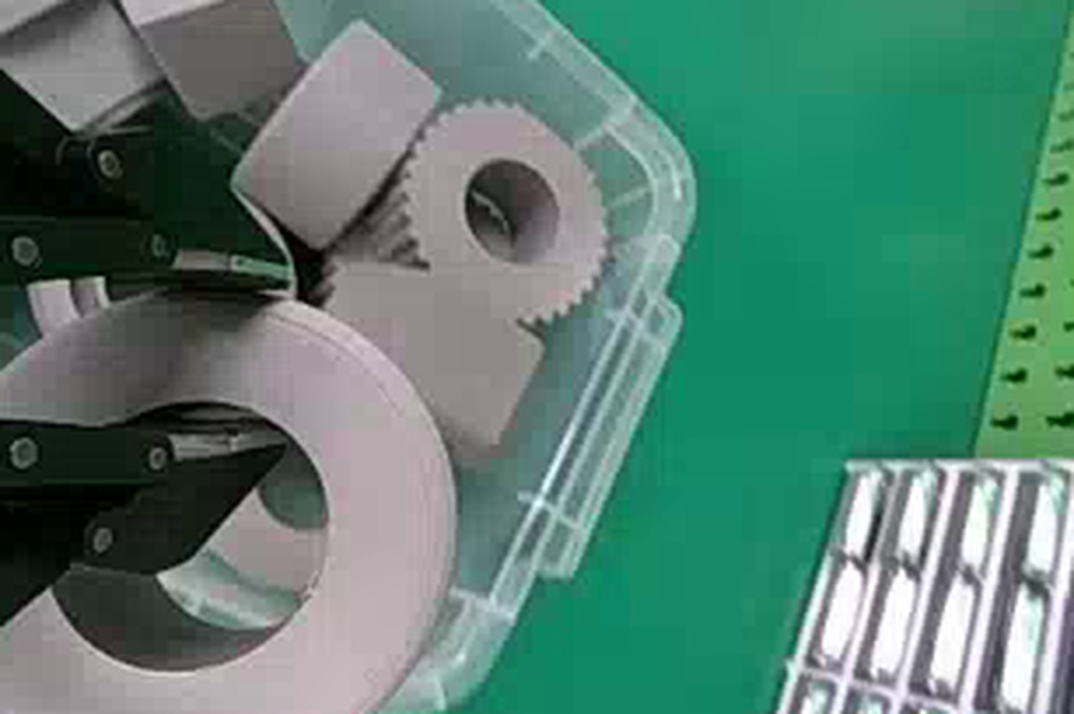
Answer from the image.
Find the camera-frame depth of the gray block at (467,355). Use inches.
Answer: about 11.3 in
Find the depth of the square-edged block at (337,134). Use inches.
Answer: about 12.5 in
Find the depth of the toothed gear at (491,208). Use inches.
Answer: about 15.6 in
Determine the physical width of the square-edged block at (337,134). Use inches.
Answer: about 2.0 in
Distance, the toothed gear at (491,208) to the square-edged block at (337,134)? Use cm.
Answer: about 9.8 cm
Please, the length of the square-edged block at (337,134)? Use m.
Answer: about 0.092 m
